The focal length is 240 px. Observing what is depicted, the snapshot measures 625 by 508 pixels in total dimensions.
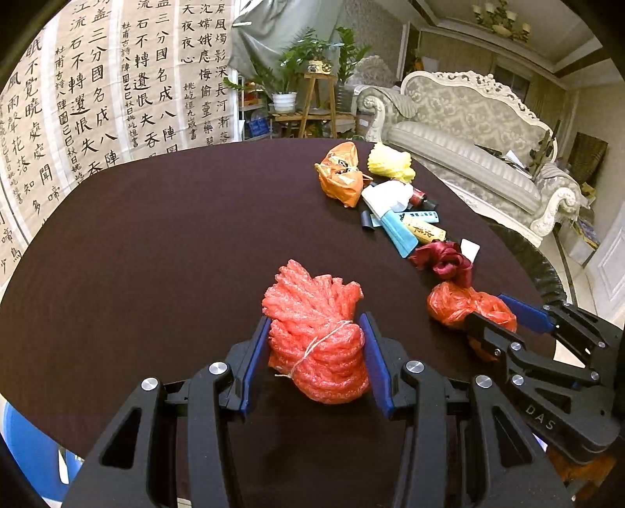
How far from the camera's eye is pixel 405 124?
148.3cm

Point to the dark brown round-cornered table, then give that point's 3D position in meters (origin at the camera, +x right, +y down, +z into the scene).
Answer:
(156, 254), at (-0.155, -0.009, 0.196)

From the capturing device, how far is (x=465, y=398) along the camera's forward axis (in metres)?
0.062

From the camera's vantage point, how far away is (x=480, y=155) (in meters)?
1.246

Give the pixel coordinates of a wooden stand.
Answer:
[315, 88]

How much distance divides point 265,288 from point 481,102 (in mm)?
2412

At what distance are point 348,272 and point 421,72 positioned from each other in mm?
2567

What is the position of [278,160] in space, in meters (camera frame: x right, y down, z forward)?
(-0.061, -0.168, 0.362)

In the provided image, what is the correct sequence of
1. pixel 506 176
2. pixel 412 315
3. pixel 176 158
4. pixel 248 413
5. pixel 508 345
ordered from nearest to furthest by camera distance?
pixel 248 413
pixel 508 345
pixel 412 315
pixel 176 158
pixel 506 176

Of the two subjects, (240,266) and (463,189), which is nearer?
(240,266)

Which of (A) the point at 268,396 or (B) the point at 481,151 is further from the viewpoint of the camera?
(B) the point at 481,151

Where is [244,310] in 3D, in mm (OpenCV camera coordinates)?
(-52, 34, 166)

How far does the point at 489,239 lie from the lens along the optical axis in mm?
263

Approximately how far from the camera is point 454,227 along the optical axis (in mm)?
271

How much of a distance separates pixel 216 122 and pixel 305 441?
4.340 feet

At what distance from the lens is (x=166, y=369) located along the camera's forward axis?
0.409 ft

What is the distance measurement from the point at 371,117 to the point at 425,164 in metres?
0.565

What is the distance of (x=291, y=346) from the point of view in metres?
0.101

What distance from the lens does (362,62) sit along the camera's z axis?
2470mm
